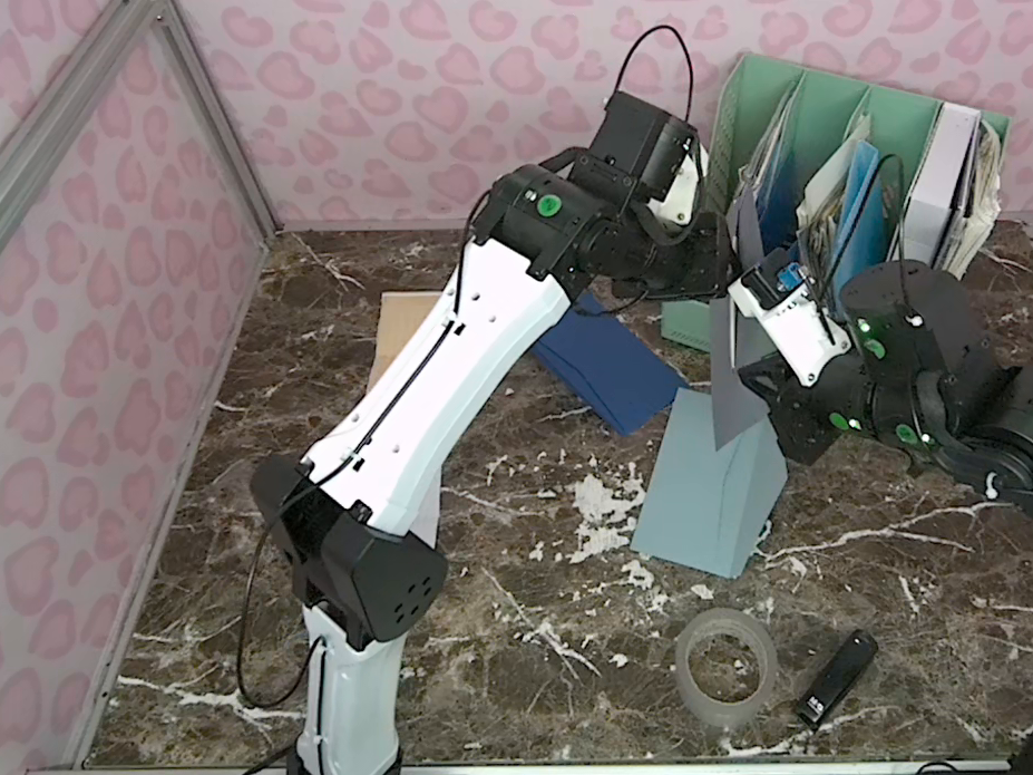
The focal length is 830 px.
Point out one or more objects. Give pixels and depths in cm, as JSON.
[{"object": "clear tape roll", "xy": [727, 660], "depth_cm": 84.5}, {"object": "small black stapler", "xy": [840, 672], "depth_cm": 80.9}]
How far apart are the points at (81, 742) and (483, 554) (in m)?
0.43
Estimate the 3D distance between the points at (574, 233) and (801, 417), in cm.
22.0
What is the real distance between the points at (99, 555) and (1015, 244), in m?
1.23
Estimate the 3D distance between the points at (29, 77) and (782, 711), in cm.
95.2
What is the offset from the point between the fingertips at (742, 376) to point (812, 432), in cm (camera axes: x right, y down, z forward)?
3.8, 3.1, -9.1
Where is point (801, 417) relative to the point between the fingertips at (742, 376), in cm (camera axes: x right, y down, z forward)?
2.8, 2.0, -9.8
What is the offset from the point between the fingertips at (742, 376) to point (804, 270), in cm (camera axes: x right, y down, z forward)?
2.2, -8.5, -13.2
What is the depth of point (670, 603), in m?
0.88
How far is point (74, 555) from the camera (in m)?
0.87
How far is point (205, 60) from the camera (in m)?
1.05
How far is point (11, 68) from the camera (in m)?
0.78
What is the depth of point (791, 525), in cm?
93.6
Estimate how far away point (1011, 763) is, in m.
0.69
